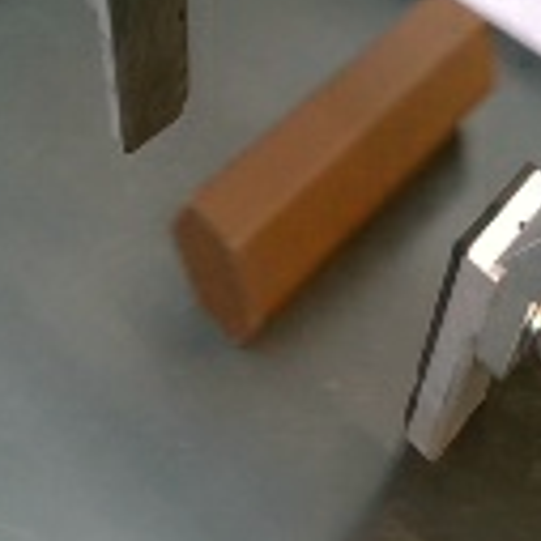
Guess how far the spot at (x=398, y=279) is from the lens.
190 mm.
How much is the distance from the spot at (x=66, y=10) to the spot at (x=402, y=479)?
182 mm.
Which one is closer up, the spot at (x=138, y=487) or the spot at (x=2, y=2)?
The spot at (x=138, y=487).
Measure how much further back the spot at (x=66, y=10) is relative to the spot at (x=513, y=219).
142 mm.
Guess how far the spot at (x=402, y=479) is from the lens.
146 mm.
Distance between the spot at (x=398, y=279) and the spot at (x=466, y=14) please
62 mm.
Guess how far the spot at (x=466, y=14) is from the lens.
203 mm.
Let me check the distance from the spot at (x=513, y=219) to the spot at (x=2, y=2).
211 mm.
